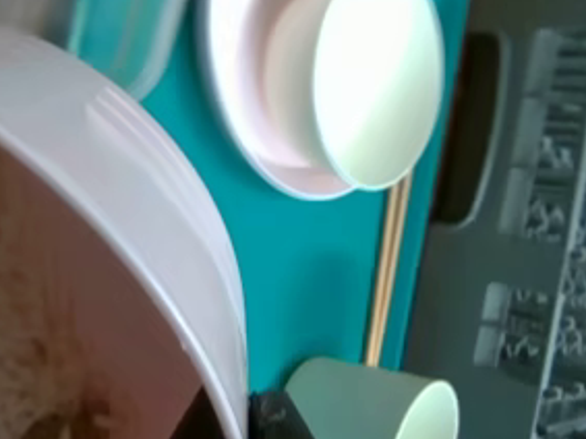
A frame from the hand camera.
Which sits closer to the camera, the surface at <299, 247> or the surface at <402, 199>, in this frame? surface at <299, 247>
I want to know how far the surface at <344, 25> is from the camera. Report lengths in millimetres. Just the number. 329
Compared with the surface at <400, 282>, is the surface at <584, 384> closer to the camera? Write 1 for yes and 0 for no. 0
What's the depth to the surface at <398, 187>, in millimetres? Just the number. 473
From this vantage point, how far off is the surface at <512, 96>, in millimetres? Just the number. 505
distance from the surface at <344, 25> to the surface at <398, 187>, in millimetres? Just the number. 168
